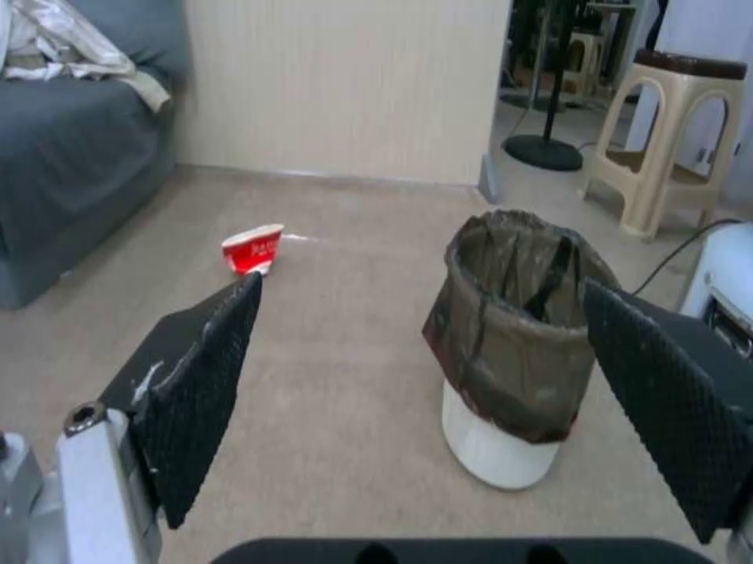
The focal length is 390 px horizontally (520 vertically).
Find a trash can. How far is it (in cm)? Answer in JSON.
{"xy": [514, 345], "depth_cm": 46.5}
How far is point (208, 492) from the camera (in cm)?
52.3
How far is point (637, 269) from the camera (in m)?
1.153
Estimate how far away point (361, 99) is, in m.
1.382
